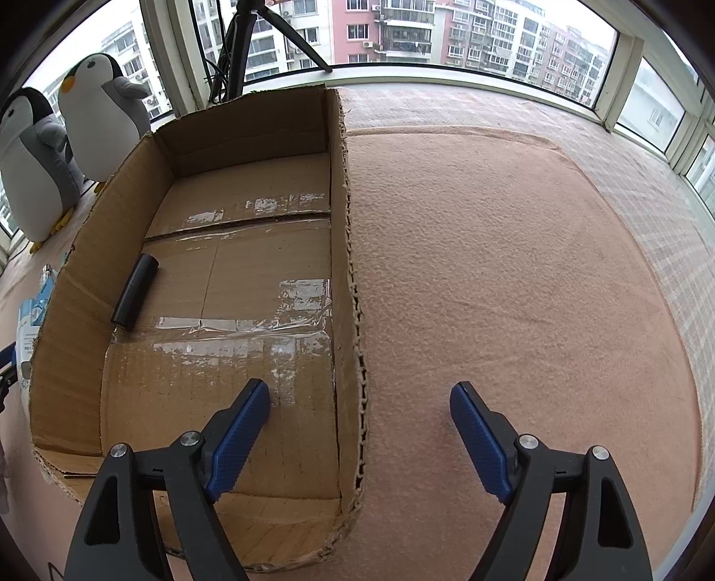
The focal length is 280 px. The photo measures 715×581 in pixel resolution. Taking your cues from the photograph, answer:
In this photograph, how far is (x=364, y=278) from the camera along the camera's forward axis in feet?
0.438

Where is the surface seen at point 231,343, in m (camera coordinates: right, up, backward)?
(-0.055, -0.015, -0.117)

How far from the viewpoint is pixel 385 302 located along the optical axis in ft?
0.419

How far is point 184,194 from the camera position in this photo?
0.166 metres

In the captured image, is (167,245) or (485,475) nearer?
(485,475)

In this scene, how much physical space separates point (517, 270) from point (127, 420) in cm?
22.4

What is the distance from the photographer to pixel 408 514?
8.6 centimetres

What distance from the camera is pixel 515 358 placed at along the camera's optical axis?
11.3 cm

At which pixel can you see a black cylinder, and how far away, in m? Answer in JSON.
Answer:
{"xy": [135, 292], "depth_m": 0.123}

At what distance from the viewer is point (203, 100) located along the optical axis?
230 mm

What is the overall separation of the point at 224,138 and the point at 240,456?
19.6 cm

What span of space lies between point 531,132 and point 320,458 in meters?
0.354

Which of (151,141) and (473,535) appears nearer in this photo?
(473,535)

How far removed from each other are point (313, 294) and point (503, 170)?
0.179 m

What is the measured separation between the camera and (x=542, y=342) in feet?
0.378

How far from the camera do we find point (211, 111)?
13.4 centimetres

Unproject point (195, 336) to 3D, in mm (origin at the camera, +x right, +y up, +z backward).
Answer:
(-77, -13, -119)

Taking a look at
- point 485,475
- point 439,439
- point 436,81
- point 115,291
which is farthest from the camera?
point 436,81
